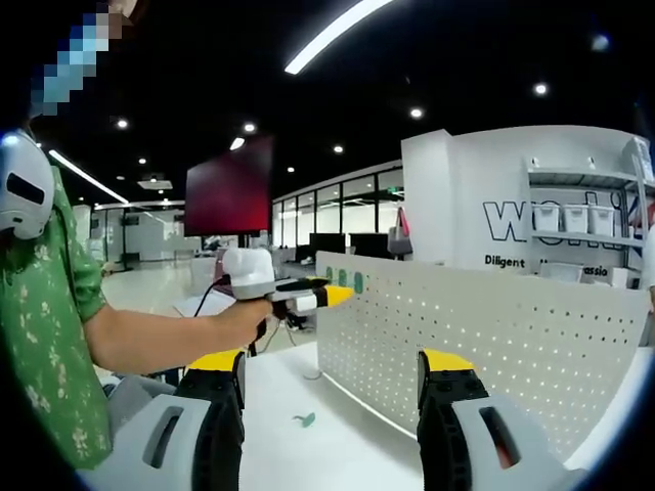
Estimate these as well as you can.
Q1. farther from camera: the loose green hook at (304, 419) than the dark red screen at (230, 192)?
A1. no

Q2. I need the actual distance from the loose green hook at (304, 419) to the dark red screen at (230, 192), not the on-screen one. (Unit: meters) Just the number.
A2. 0.778

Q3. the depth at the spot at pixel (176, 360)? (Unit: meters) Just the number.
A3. 0.218

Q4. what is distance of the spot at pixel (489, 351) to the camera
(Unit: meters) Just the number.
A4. 0.220

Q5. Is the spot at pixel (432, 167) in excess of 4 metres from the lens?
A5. no

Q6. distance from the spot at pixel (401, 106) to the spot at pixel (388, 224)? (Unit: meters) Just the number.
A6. 2.106

